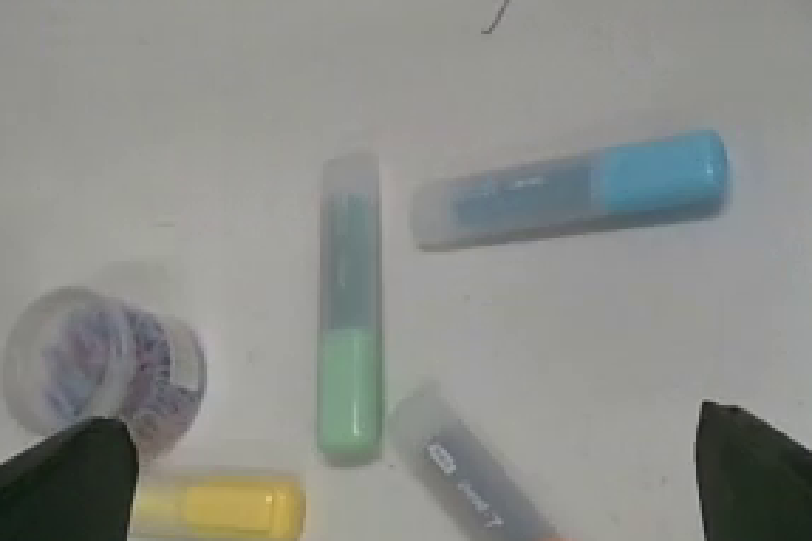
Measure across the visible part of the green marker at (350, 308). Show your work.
Physical size ≈ 12.3 cm
Edges: (350, 157), (350, 463)
Size in pixels = 463 - 157 = 306 px
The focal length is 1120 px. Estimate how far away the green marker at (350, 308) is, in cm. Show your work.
Depth = focal length * physical size / size in pixels = 1120 * 12.3 / 306 = 45.0 cm
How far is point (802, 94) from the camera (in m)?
0.380
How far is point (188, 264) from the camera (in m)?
0.477
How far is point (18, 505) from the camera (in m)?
0.111
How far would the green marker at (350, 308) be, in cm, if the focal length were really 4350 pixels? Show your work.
Depth = focal length * physical size / size in pixels = 4350 * 12.3 / 306 = 174.9 cm
